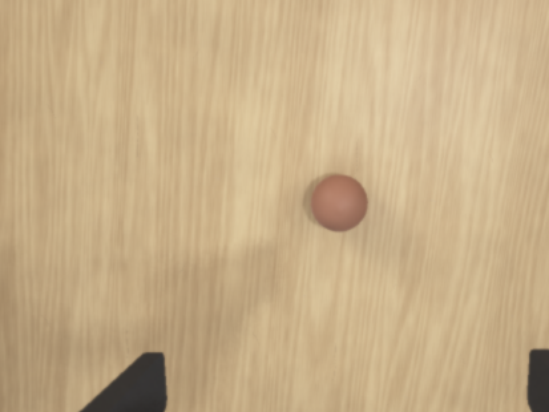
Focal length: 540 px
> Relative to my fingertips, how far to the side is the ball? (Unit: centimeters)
0.6 cm to the left
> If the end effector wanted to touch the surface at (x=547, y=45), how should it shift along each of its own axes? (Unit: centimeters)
18.0 cm to the right / 10.0 cm up / 35.3 cm forward
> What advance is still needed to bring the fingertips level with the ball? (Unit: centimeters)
29.8 cm
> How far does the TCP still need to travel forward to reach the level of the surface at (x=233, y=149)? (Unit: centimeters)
34.9 cm
